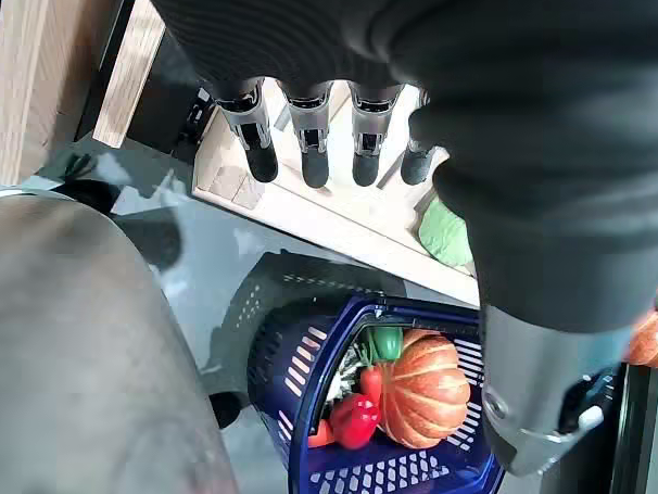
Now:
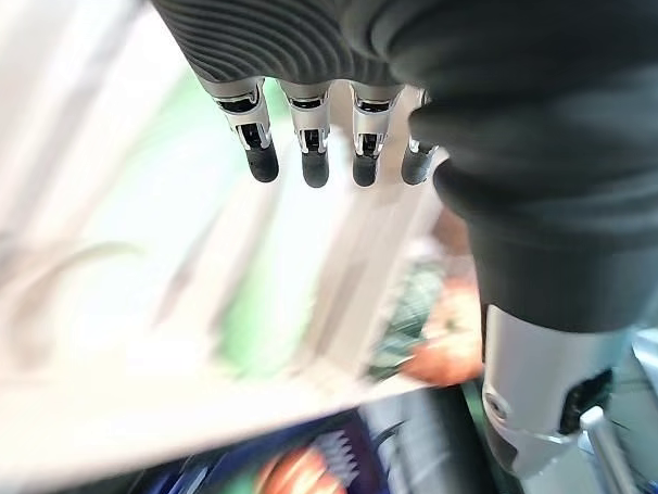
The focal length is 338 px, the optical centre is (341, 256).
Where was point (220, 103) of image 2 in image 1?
on the gripper
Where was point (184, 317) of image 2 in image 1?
out of view
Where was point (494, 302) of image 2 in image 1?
on the gripper
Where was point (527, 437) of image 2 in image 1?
on the gripper
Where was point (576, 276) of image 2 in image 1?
on the gripper
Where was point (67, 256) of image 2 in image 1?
out of view
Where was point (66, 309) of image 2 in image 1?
out of view
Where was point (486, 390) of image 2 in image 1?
on the gripper
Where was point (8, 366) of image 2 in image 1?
out of view
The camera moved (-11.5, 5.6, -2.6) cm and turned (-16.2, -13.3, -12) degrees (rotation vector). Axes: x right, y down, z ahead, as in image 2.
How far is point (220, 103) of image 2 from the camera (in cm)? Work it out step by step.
Match in image 1: it moves with the camera, so can't triangulate
Depth by eye ≈ 11.7 cm
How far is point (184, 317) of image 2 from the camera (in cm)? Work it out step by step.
Match in image 1: out of view, so can't triangulate
Depth by eye ≈ 41.1 cm
